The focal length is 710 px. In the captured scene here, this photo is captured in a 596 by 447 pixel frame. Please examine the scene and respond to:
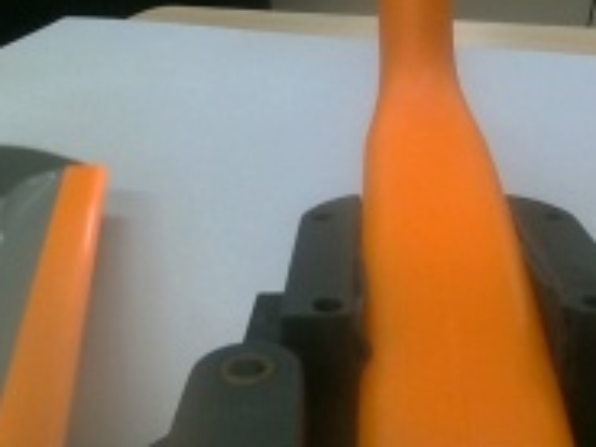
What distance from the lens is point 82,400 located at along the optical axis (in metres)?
0.225

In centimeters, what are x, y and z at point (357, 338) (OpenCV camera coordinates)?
(0.7, 1.3, 8.1)

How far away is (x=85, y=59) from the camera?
50.7cm

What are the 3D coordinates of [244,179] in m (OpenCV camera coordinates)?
(-0.024, -0.020, 0.327)

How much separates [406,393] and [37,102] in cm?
42.7

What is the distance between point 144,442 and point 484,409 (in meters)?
0.154

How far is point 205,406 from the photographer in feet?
0.224

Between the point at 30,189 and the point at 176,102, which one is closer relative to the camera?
the point at 30,189

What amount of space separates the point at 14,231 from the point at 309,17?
13.76 inches

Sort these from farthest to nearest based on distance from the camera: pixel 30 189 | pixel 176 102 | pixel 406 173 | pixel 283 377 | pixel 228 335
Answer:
pixel 176 102, pixel 30 189, pixel 228 335, pixel 406 173, pixel 283 377

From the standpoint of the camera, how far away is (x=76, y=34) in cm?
56.7

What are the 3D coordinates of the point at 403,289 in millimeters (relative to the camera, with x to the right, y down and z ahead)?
(13, 8, 85)

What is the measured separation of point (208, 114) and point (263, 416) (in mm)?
341

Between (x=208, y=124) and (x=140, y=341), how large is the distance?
16.8cm

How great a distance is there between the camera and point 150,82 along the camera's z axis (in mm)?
451

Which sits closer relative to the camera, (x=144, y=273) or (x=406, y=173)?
(x=406, y=173)

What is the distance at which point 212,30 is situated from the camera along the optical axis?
1.708 ft

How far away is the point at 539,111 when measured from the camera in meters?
0.332

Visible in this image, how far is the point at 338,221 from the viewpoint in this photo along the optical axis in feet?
0.352

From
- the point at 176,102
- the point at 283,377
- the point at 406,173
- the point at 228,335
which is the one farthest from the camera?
the point at 176,102

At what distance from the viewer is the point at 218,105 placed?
0.404m

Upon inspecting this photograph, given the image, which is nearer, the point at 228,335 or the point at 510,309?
the point at 510,309

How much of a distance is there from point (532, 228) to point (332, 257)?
0.094ft
